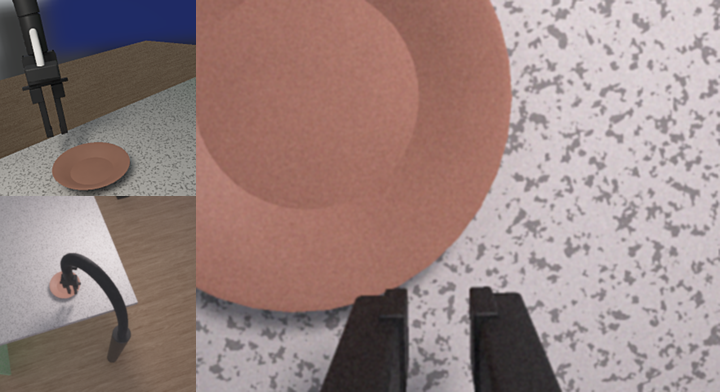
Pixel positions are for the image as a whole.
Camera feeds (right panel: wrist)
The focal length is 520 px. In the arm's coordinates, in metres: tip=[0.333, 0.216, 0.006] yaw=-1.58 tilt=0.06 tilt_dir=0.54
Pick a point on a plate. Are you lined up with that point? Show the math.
Plate: pixel (293, 92)
Spot straight below the gripper: (442, 256)
Offset right in the image: about -0.060 m
Offset up in the image: about 0.069 m
Image right, in the arm's axes = (cos(yaw), sin(yaw)) = (cos(-1.58), sin(-1.58)) = (-0.009, -1.000)
Image up, in the arm's axes = (-sin(yaw), cos(yaw)) = (1.000, -0.009)
Move = offset right * image right + offset up * image up = -0.060 * (-0.009, -1.000) + 0.069 * (1.000, -0.009) = (0.070, 0.059) m
Goal = tip + move = (0.333, 0.216) + (0.070, 0.059) = (0.403, 0.275) m
Distance to move = sqrt(0.070^2 + 0.059^2) = 0.092 m
Lined up (within 0.02 m)? 0.092 >= 0.02, so no
